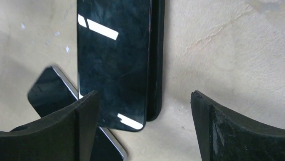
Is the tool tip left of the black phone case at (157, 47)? Yes
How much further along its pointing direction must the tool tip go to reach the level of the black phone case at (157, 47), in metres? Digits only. 0.039
